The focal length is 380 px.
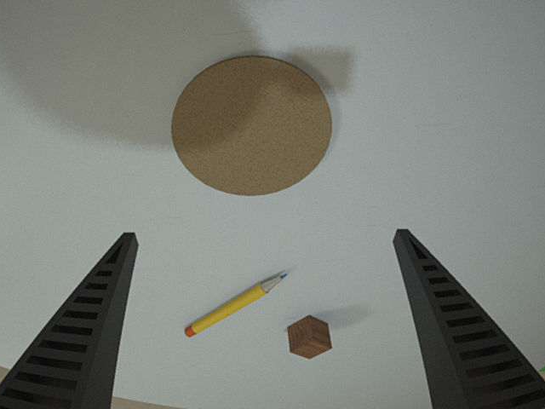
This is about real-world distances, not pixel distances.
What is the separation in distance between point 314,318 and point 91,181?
0.270m

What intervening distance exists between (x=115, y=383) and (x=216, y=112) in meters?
0.494

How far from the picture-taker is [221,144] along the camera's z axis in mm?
238

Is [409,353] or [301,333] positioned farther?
[409,353]

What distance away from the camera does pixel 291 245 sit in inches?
12.41

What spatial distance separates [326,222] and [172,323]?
0.212 meters

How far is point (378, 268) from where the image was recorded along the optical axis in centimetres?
34.8

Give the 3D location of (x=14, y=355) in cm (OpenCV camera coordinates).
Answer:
(-39.8, 23.7, 45.4)

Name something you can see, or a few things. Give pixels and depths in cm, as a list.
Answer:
- marker (232, 306): 35.4 cm
- block (309, 337): 37.5 cm
- coaster (251, 125): 23.1 cm

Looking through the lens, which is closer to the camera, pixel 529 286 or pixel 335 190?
pixel 335 190

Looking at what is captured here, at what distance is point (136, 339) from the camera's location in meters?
0.413

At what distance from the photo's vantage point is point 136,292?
1.138ft

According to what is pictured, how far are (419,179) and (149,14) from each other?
0.222m

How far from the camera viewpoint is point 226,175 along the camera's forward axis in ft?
0.839

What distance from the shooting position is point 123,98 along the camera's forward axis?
0.213 m

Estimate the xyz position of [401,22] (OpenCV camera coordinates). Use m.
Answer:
(0.077, -0.106, 0.194)

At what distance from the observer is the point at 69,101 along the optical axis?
209 mm
